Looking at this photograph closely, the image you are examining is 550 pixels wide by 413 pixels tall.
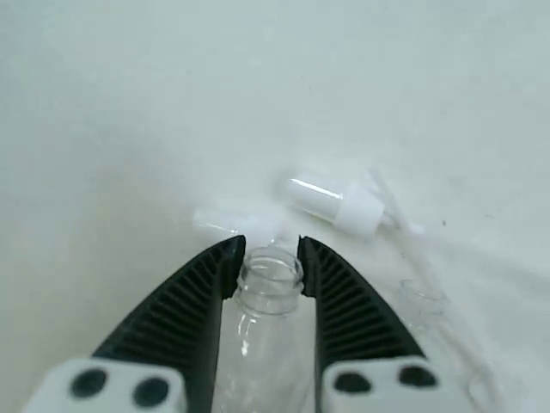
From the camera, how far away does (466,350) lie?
17.6 centimetres

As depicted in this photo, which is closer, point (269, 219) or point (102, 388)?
point (102, 388)

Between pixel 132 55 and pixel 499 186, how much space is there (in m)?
0.184

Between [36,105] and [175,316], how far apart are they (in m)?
0.174

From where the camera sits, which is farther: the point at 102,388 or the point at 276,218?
the point at 276,218

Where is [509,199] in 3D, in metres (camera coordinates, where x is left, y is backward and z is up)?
(-0.103, -0.169, 0.001)

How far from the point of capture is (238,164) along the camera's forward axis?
0.632 ft

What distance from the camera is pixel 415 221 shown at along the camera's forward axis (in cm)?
17.7

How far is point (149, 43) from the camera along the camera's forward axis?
7.70 inches

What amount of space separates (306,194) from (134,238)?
96mm

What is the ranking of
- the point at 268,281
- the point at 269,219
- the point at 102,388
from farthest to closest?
1. the point at 269,219
2. the point at 268,281
3. the point at 102,388

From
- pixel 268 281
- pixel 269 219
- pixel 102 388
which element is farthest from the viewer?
pixel 269 219

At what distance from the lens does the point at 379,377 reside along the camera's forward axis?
0.076m

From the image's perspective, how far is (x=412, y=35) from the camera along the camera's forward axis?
17.2cm

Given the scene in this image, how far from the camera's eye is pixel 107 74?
202mm

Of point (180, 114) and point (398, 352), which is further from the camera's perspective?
point (180, 114)

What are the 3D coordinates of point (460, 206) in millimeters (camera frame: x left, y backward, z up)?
(-84, -173, -2)

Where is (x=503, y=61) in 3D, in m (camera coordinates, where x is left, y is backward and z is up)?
(-0.099, -0.166, 0.059)

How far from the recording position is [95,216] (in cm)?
21.2

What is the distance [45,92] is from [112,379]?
188mm

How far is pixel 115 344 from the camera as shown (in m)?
0.088

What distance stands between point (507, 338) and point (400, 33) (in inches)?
5.65

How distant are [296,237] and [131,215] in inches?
3.54
